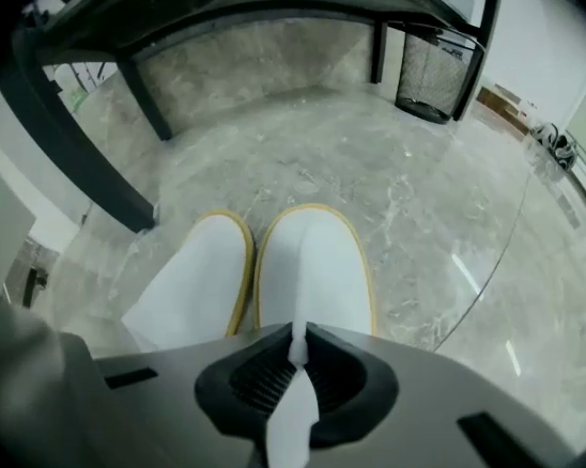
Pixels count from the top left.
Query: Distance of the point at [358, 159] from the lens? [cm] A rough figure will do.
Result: 21 cm
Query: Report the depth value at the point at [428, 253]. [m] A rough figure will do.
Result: 0.13 m
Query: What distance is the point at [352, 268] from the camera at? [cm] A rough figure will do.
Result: 13 cm
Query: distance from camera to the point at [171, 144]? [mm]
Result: 349 mm
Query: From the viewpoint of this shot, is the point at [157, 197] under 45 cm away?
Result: Yes
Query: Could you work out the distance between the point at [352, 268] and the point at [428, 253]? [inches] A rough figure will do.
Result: 3 in
